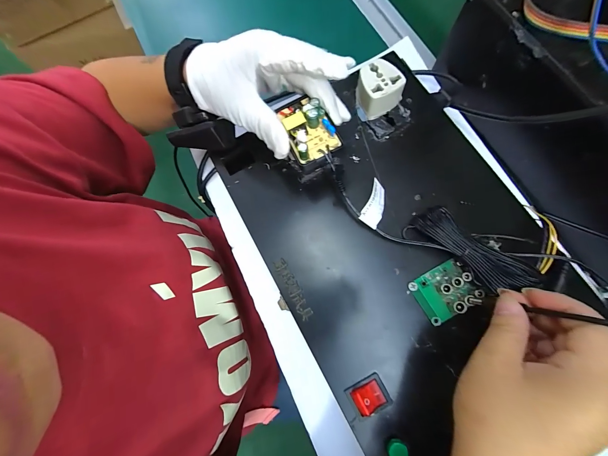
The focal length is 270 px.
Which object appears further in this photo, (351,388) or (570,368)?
(351,388)

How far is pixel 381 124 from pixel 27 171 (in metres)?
0.289

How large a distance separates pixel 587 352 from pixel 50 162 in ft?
1.198

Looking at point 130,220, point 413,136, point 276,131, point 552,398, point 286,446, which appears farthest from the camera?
point 286,446

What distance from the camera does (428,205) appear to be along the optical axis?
0.245 m

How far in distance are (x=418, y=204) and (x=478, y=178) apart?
0.062 metres

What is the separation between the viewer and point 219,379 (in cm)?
23.9

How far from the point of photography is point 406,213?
246mm

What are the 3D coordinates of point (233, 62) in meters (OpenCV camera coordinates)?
(-0.052, -0.123, 0.197)

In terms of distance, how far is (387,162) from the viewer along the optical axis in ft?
0.860

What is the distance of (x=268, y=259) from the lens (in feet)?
0.838

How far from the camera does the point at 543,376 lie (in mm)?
140

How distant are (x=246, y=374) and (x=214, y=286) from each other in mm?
98

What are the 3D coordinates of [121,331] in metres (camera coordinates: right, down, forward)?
(-0.130, 0.073, 0.189)

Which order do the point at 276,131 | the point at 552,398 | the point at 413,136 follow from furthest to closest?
the point at 413,136 → the point at 276,131 → the point at 552,398

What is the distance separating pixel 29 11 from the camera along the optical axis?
95.7 centimetres

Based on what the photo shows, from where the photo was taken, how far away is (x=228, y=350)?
10.28 inches

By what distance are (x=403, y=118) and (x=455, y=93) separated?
0.094m

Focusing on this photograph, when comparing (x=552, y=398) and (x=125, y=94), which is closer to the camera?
(x=552, y=398)

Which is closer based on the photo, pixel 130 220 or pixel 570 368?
pixel 570 368

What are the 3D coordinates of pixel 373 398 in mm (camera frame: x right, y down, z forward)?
(56, 137, 214)

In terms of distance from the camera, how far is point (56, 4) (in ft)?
3.201

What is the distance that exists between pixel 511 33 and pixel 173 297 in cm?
37.5
